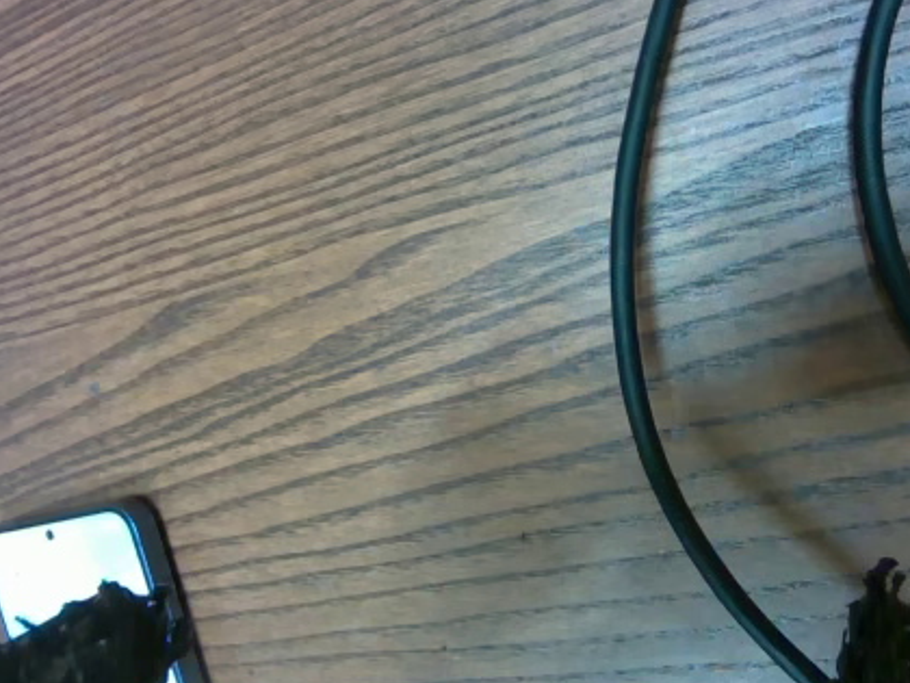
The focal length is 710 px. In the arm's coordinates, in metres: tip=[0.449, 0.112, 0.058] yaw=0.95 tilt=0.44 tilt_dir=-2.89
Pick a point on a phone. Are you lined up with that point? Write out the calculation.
Phone: pixel (61, 553)
Going straight down, the gripper lands at: (610, 487)
Offset right in the image ≈ -0.167 m
Offset up in the image ≈ -0.040 m
Image right, in the arm's axes = (cos(yaw), sin(yaw)) = (cos(0.95), sin(0.95)) = (0.582, 0.813)
Image up, in the arm's axes = (-sin(yaw), cos(yaw)) = (-0.813, 0.582)
Move = offset right * image right + offset up * image up = -0.167 * (0.582, 0.813) + (-0.040) * (-0.813, 0.582) = (-0.065, -0.159) m
Target = tip + move = (0.449, 0.112) + (-0.065, -0.159) = (0.384, -0.047) m
Length of the move = sqrt((-0.065)^2 + (-0.159)^2) = 0.172 m
Lined up (within 0.02 m)? 0.172 >= 0.02, so no
